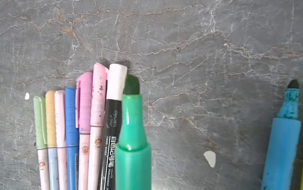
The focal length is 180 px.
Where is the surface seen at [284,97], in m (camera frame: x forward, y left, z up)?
(0.141, -0.094, -0.003)

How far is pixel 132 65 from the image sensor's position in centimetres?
17.8

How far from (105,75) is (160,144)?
8.2cm

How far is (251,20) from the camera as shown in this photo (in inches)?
6.08

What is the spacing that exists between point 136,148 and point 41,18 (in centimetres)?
23.1

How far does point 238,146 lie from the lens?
14.3cm

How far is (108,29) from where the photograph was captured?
0.19m

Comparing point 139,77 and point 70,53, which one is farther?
point 70,53

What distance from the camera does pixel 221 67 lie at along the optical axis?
0.509ft

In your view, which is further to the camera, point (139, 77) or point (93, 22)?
point (93, 22)

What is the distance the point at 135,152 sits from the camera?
0.220 ft

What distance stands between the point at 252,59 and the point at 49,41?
21.3 centimetres

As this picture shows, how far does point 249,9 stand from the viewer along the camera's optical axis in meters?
0.16

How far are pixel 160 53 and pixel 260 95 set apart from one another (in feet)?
0.28

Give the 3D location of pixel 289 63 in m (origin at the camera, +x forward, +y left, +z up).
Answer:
(0.143, -0.098, 0.020)

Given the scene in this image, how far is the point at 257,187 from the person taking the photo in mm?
136

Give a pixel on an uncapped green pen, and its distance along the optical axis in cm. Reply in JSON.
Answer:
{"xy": [132, 164], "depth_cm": 6.7}

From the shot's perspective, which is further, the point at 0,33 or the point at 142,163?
the point at 0,33
